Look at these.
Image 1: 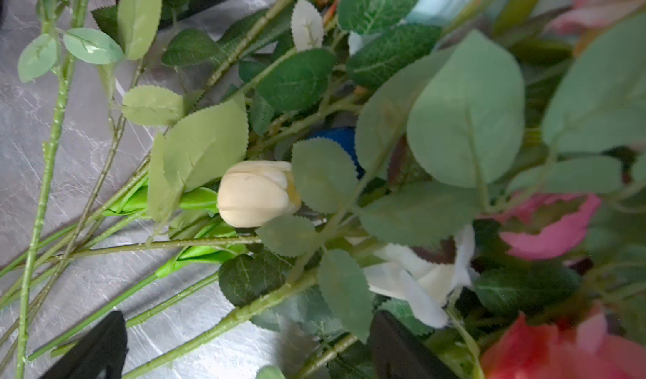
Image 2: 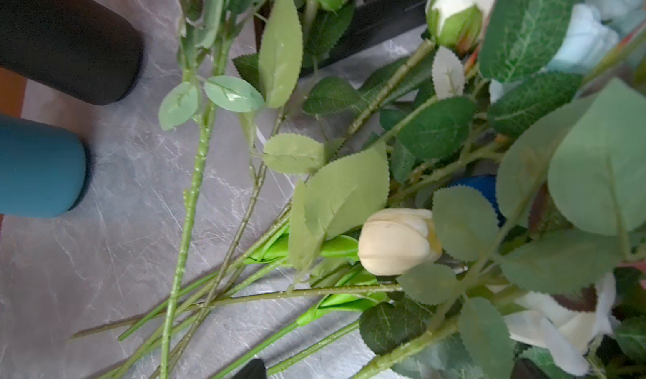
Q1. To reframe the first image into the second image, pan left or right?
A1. left

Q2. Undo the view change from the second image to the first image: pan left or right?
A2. left

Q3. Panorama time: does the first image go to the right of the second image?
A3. yes

